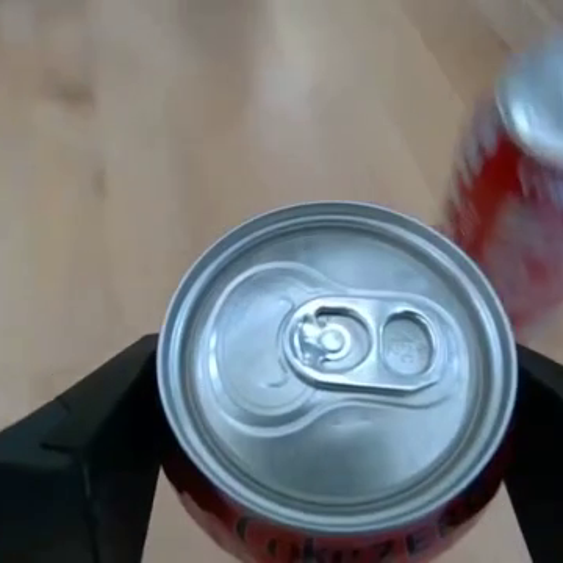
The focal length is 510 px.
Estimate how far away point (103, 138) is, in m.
0.36
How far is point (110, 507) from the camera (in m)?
0.07
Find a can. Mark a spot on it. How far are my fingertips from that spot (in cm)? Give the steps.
Where the fingertips would meet: pixel (325, 367), depth ≈ 10.9 cm
Can: pixel (335, 352), depth ≈ 8.0 cm
Ahead = object depth − fingertip depth = 8.0 − 10.9 = -2.9 cm
Right of the fingertips ≈ -0.1 cm
Down from the fingertips ≈ -0.7 cm
Total distance = √(ahead² + right² + down²) = √((-2.9)² + (-0.1)² + (-0.7)²) = 3.0 cm
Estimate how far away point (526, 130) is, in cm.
16.1
